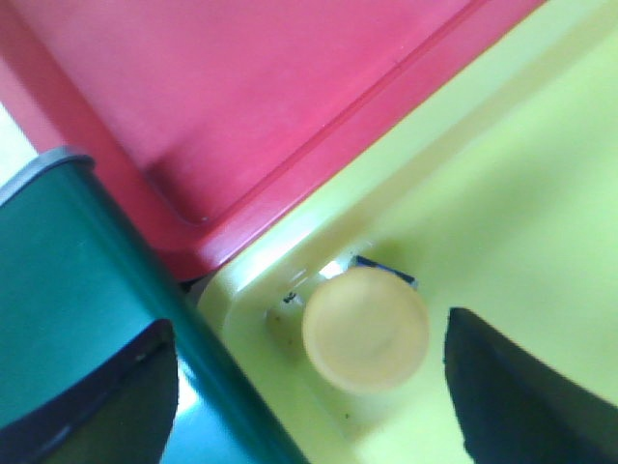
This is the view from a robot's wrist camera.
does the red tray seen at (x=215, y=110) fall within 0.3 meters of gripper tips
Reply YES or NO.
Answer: YES
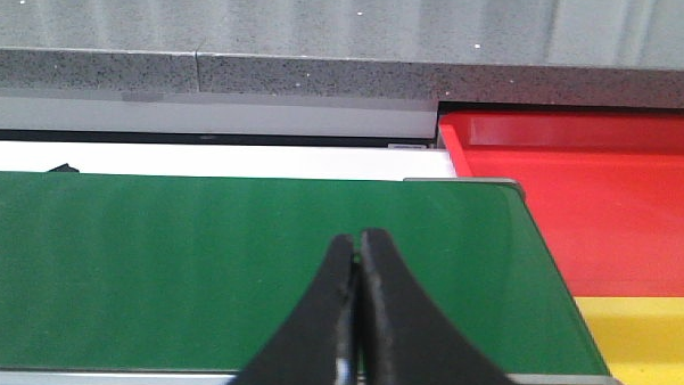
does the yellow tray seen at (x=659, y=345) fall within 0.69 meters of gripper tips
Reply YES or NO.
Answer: YES
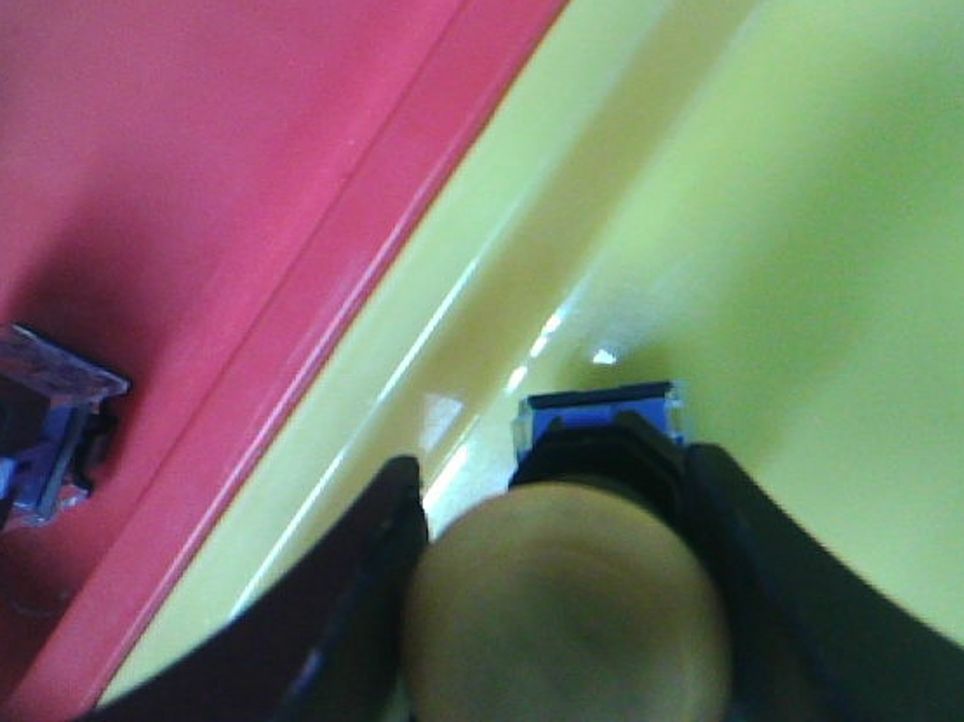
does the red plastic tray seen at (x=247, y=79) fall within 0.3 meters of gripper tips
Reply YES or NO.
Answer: YES
